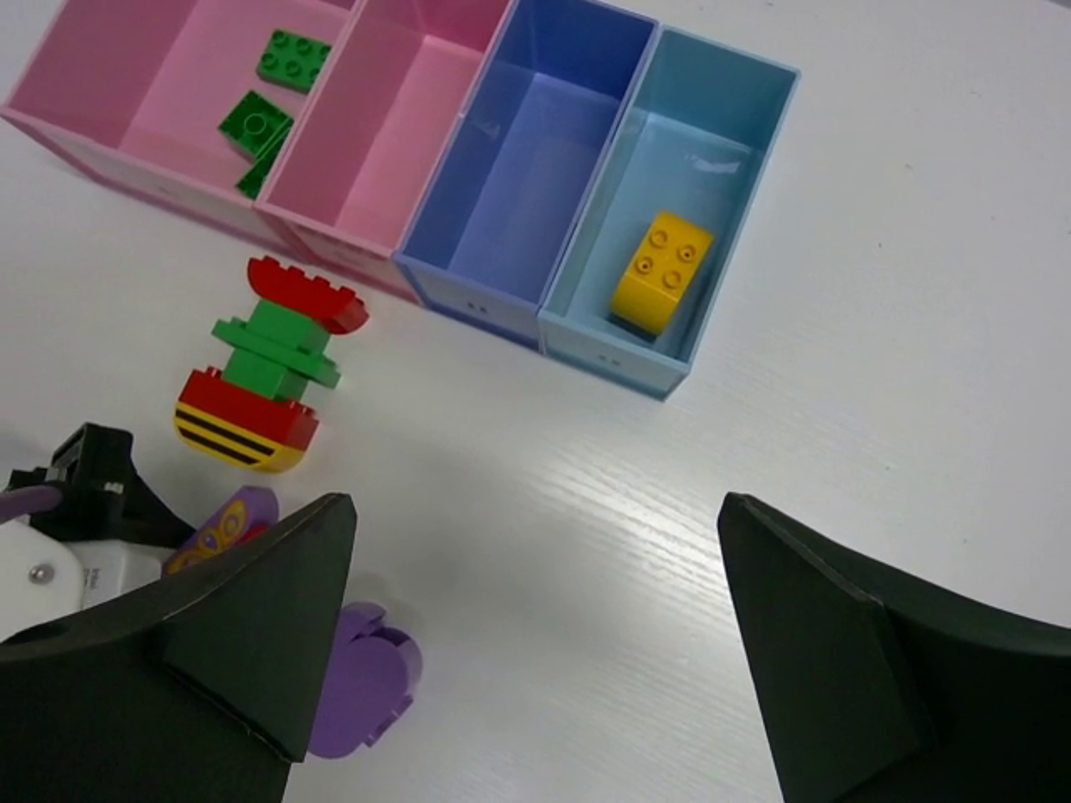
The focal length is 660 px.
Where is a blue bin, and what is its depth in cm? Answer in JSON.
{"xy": [700, 124], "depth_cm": 38.5}
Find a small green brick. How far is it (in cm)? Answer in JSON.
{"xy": [292, 62], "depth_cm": 39.4}
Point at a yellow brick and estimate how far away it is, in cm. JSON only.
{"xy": [660, 275], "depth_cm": 33.6}
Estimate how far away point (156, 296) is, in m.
0.387
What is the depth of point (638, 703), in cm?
34.2
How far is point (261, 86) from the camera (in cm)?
40.4
